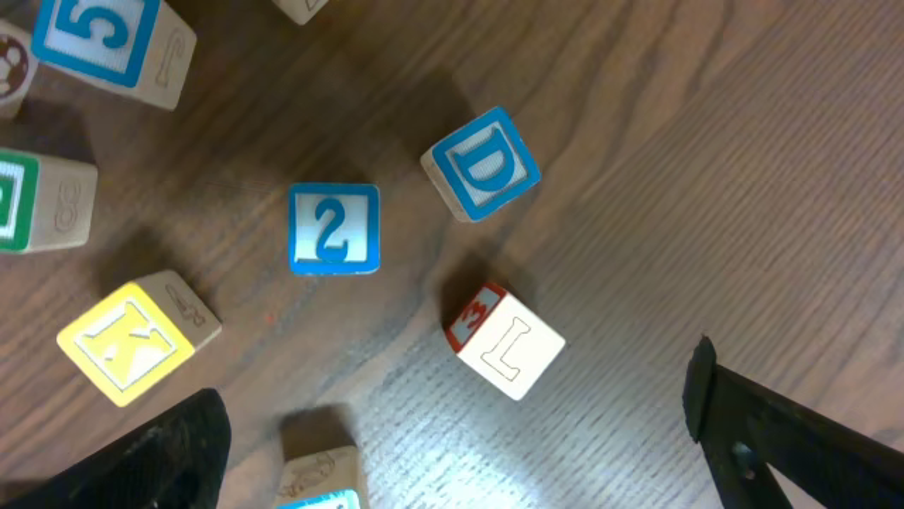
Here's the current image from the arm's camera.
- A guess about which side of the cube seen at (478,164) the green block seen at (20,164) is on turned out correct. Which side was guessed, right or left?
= left
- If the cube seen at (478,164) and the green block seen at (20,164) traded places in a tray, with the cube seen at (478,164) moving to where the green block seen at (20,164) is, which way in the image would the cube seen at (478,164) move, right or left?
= left
